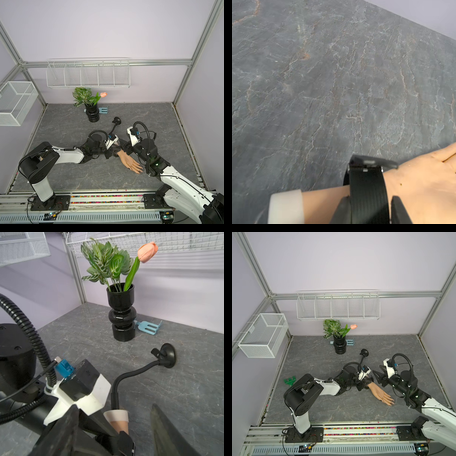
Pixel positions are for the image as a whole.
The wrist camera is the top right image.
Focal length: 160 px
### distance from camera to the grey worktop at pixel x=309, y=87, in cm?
24.5 centimetres

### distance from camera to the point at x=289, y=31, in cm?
32.8 centimetres

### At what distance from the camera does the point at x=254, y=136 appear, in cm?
19.4 centimetres

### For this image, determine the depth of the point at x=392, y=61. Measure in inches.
12.1 inches

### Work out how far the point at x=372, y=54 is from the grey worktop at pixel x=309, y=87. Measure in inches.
5.7 inches

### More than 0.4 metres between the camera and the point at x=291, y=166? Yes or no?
No

